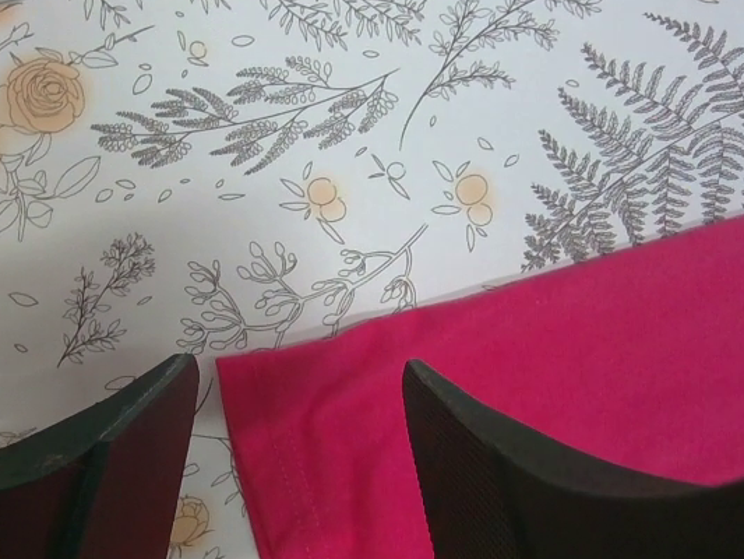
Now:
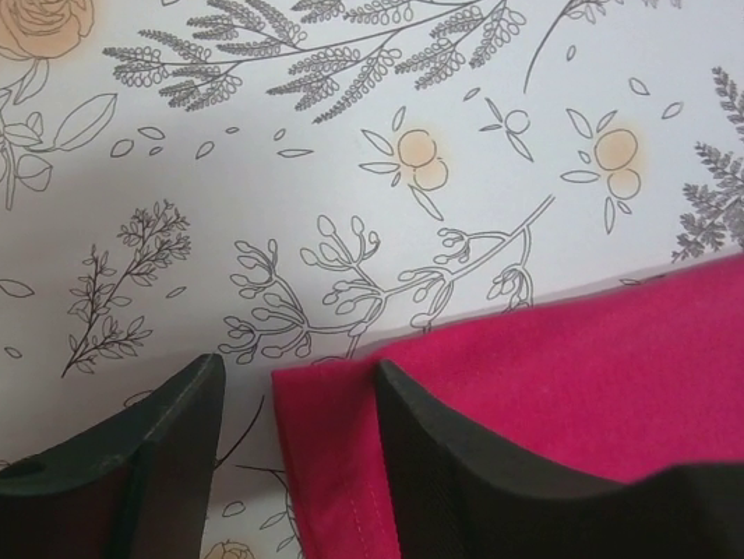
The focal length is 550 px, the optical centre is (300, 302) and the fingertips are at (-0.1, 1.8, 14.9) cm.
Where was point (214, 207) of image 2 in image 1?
[172, 237]
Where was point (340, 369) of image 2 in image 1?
[268, 358]
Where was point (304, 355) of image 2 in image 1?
[242, 347]
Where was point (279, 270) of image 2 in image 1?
[222, 283]
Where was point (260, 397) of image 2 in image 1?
[209, 380]
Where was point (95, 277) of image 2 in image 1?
[83, 290]
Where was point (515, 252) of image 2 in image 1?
[400, 266]
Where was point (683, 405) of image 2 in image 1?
[537, 383]
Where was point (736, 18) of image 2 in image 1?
[552, 95]
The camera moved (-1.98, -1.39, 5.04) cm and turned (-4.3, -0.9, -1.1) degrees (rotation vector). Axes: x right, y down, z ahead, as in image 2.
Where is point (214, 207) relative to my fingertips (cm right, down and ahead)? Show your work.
In image 1: (172, 237)
Lens distortion: small
Without the rotation = (172, 237) rotated by (4.3, 0.9, 1.1) degrees = (181, 193)
Parallax in x = 181 - 214 = -33 px
Pixels from centre = 181 - 300 = -119 px
Depth = (focal length · move right - pixels from centre · move ahead) / parallax = (550 · (-1.98) - (-119) · 5.04) / (-33) = (-1089 - (-599.76)) / (-33) = -489.24 / (-33) = 14.8 cm
Right of the camera = (x - centre x) · depth / focal length = (214 - 300) · 14.8 / 550 = -2.3 cm
Down from the camera = (y - centre y) · depth / focal length = (207 - 302) · 14.8 / 550 = -2.6 cm
From the fingertips = (right, down, depth) - fingertips = (-2.3, -2.6, 14.8) - (-0.1, 1.8, 14.9) = (-2.2, -4.4, -0.1) cm
Would the fingertips close on that exact spot? no
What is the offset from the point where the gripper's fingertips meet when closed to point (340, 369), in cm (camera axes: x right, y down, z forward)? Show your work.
In image 1: (268, 358)
Lens distortion: small
Without the rotation = (268, 358) rotated by (4.3, 0.9, 1.1) degrees = (276, 316)
Parallax in x = 276 - 340 = -64 px
Pixels from centre = 276 - 300 = -24 px
Depth = (focal length · move right - pixels from centre · move ahead) / parallax = (550 · (-1.98) - (-24) · 5.04) / (-64) = (-1089 - (-120.96)) / (-64) = -968.04 / (-64) = 15.1 cm
Right of the camera = (x - centre x) · depth / focal length = (340 - 300) · 15.1 / 550 = 1.1 cm
Down from the camera = (y - centre y) · depth / focal length = (369 - 302) · 15.1 / 550 = 1.8 cm
From the fingertips = (right, down, depth) - fingertips = (1.1, 1.8, 15.1) - (-0.1, 1.8, 14.9) = (1.2, 0.0, 0.2) cm
Would the fingertips close on that exact spot? yes
